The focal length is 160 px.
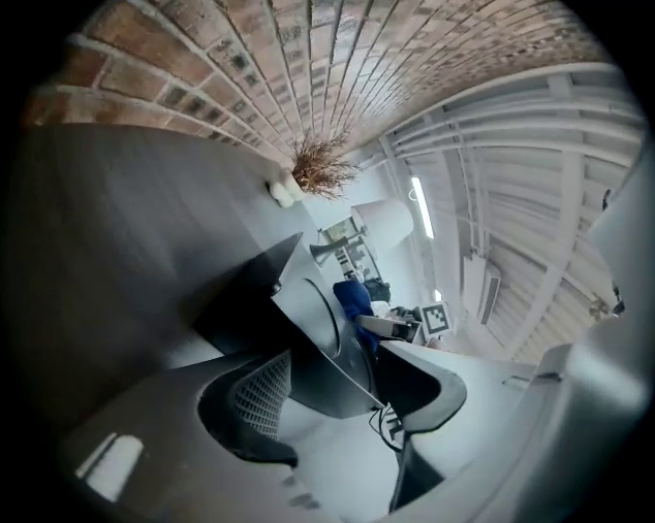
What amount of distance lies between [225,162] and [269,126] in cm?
42.6

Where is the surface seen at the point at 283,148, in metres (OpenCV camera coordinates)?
(-0.277, -0.714, 0.840)

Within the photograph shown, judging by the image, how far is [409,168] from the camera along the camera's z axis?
112.01 inches

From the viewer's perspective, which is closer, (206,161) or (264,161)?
(206,161)

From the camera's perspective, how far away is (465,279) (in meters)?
2.394

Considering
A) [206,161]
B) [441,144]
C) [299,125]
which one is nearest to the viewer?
[206,161]

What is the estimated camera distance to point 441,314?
25.7 centimetres

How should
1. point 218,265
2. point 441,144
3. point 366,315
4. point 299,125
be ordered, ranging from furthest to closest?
point 441,144 → point 299,125 → point 366,315 → point 218,265

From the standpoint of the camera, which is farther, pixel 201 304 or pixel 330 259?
pixel 330 259

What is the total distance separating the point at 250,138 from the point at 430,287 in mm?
5039

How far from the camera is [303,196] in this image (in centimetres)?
46.9

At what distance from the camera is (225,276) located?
156 millimetres

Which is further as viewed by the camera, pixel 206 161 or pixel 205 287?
pixel 206 161

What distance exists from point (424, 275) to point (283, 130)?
14.711 ft

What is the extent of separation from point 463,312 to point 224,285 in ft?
15.396

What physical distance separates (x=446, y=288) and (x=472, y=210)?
93.98 inches

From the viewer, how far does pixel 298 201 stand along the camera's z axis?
788mm

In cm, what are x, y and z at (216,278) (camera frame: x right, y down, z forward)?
(-11.6, 1.7, 14.3)

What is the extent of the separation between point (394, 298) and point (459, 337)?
2224mm

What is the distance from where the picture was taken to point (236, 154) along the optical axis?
11.93 inches

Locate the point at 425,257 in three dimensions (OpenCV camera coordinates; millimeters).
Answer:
(2530, -111, 3664)

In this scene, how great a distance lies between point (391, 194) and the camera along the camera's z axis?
3.460 meters

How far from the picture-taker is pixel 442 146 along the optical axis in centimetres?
145.0
